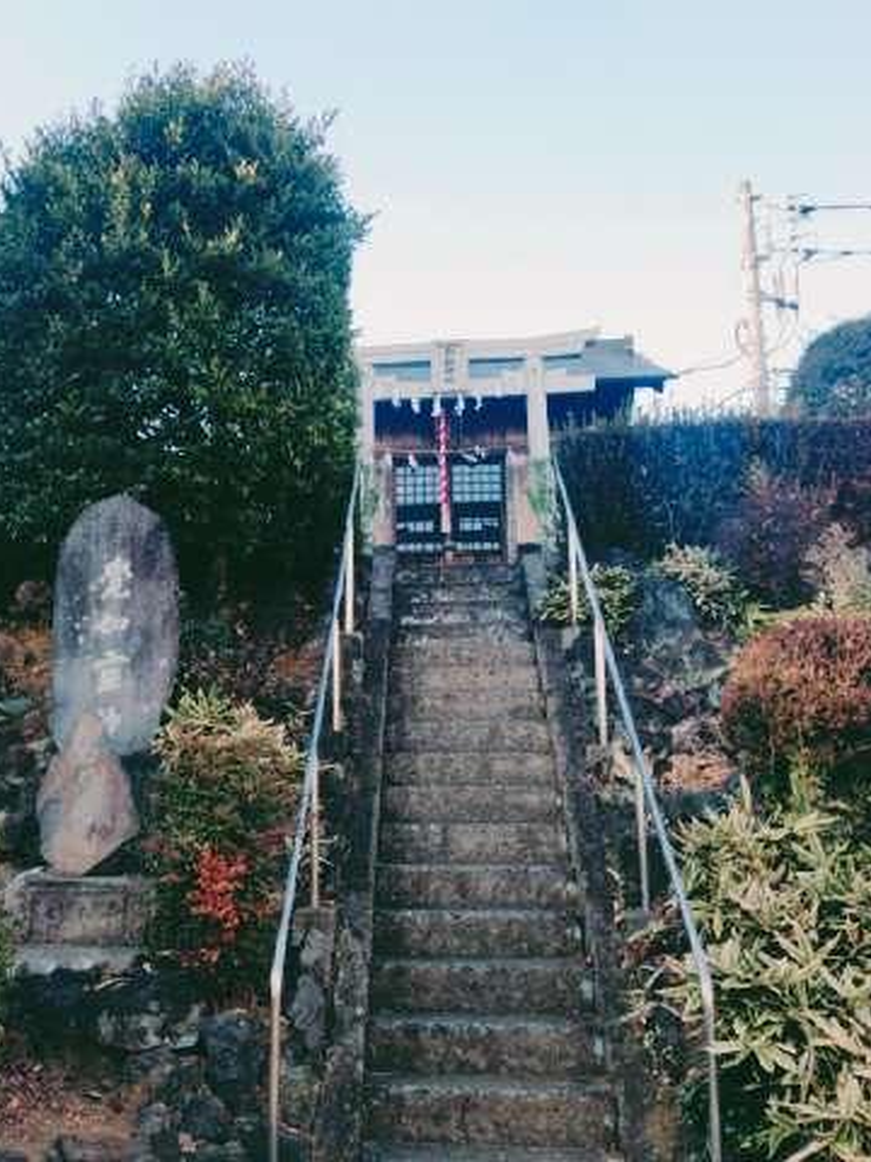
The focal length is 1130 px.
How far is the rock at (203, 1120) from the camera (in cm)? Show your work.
Edges: (206, 1090), (206, 1142)
Actual size ≈ 24.0 cm
Apparent size = 1142 - 1090 = 52 px
Depth = focal length · actual size / apparent size = 1130 · 24.0 / 52 = 521.5 cm
